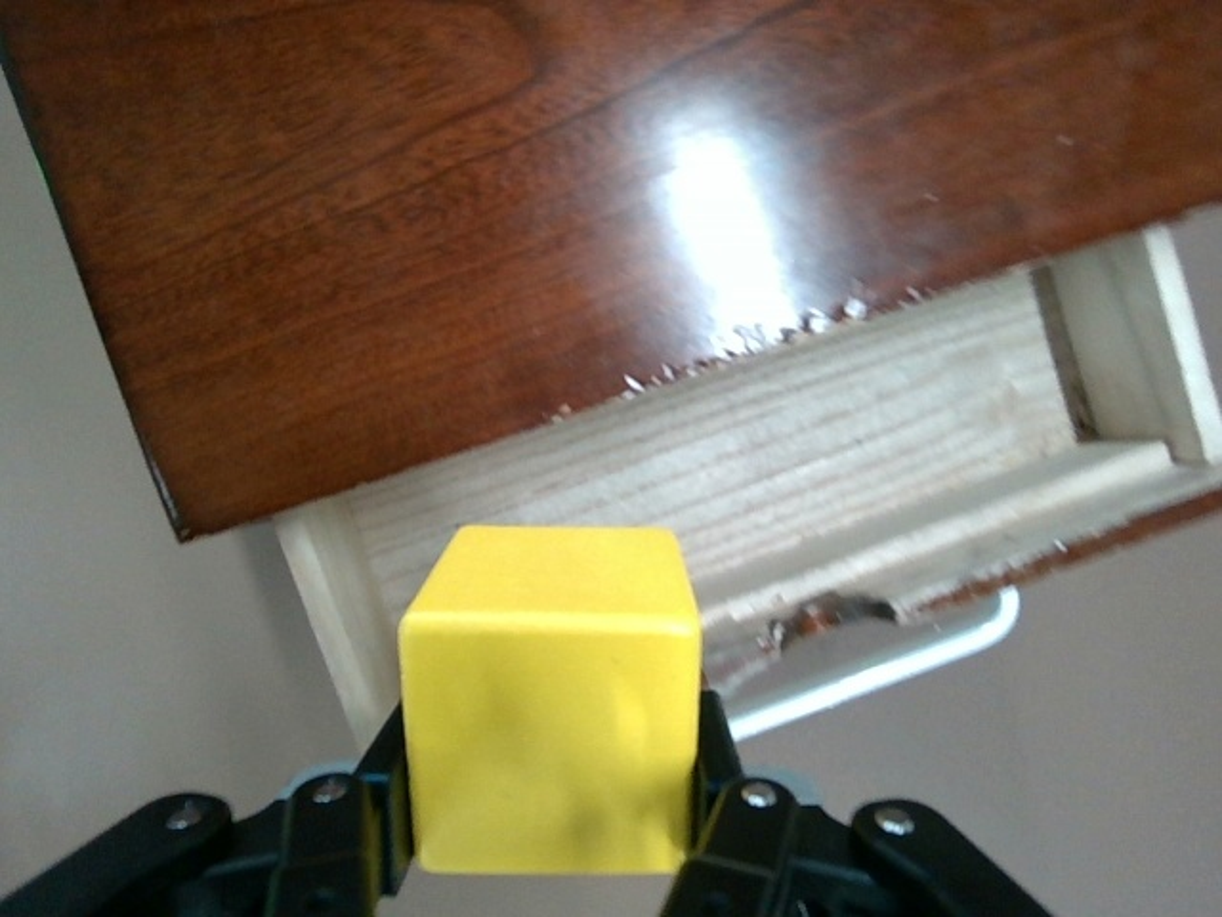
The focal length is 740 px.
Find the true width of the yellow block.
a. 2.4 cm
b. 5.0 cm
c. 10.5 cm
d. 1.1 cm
b
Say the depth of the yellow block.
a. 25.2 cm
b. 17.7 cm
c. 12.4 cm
c
